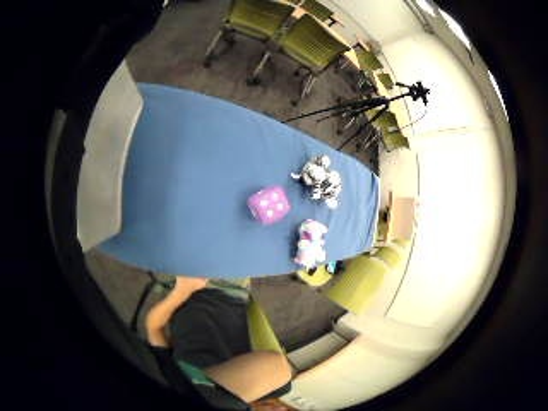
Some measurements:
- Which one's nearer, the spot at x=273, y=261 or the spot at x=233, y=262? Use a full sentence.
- Of the spot at x=273, y=261 and the spot at x=233, y=262, the one in front from the camera's view is the spot at x=233, y=262.
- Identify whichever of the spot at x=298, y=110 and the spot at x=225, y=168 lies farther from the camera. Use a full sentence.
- Between the spot at x=298, y=110 and the spot at x=225, y=168, the object deeper in the scene is the spot at x=298, y=110.
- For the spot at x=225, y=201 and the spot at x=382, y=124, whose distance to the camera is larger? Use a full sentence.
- Of the two, the spot at x=225, y=201 and the spot at x=382, y=124, the farther is the spot at x=382, y=124.
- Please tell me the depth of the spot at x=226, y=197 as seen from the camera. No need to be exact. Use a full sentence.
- Relative to the camera, the spot at x=226, y=197 sits at a depth of 29 centimeters.
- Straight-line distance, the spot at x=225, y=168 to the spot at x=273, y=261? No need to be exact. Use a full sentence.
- Measured in 3D, the distance from the spot at x=225, y=168 to the spot at x=273, y=261 is 29 centimeters.
